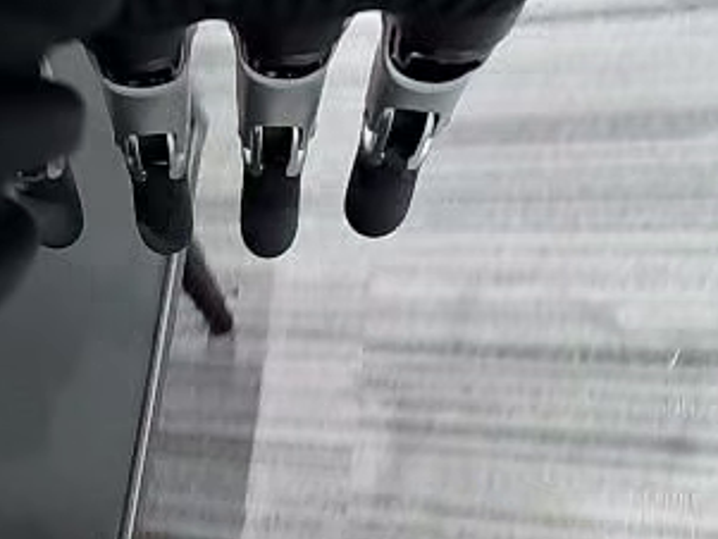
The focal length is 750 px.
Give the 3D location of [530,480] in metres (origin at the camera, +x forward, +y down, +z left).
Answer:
(0.601, 0.163, -0.131)

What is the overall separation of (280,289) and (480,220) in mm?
179

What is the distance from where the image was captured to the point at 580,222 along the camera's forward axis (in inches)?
27.25

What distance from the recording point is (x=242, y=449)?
632mm

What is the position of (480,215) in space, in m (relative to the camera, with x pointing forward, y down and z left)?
(0.705, -0.042, -0.100)

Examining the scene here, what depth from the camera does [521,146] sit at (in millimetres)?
730

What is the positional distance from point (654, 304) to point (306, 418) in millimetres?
283

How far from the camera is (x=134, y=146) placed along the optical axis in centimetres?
16.2

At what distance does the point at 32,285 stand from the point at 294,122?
14.6 centimetres

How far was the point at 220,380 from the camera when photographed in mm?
662

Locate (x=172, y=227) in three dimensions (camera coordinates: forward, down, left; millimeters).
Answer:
(182, -11, 44)

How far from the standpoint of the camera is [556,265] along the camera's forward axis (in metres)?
0.677

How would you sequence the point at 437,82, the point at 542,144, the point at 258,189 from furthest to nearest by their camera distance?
the point at 542,144 → the point at 258,189 → the point at 437,82

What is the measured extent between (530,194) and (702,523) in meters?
0.294

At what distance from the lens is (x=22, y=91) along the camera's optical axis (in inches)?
2.57

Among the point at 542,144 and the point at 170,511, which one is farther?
the point at 542,144

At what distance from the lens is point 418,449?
618mm

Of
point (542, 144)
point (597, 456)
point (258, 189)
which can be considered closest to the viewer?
point (258, 189)

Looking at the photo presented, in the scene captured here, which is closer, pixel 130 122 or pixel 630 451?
pixel 130 122

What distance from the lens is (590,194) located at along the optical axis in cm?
70.2

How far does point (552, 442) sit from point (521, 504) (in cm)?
5.4

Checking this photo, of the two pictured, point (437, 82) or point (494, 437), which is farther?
point (494, 437)

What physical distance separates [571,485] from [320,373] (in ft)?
0.700
